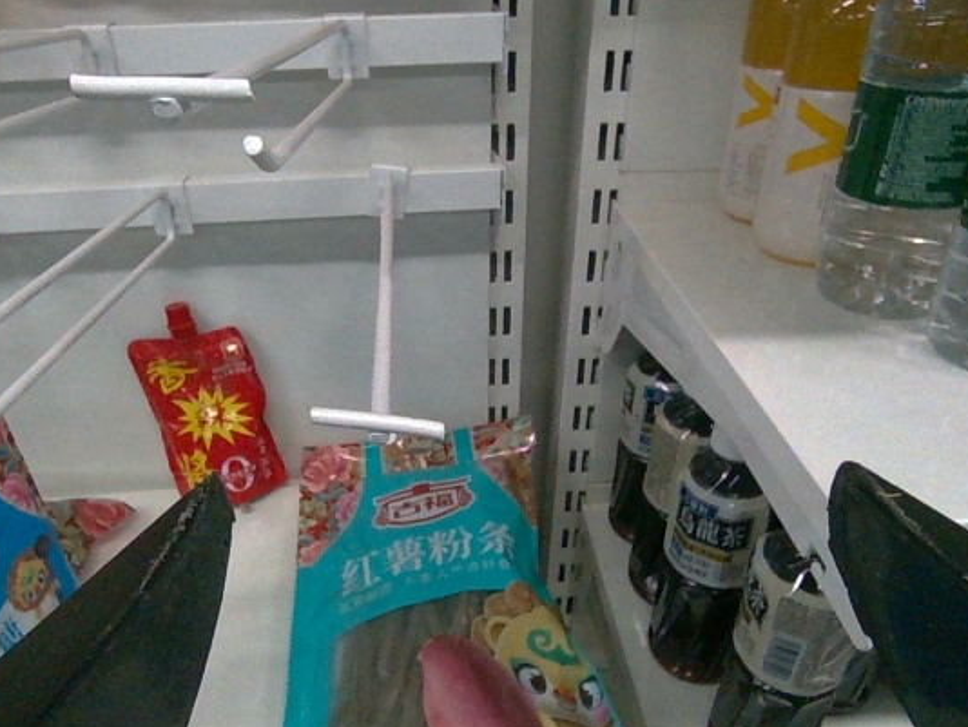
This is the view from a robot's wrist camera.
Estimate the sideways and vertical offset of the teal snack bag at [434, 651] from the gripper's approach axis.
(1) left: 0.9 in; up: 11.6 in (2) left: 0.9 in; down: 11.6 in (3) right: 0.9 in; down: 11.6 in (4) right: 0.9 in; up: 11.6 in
2
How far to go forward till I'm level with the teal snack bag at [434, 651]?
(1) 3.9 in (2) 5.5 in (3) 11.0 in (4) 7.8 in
4
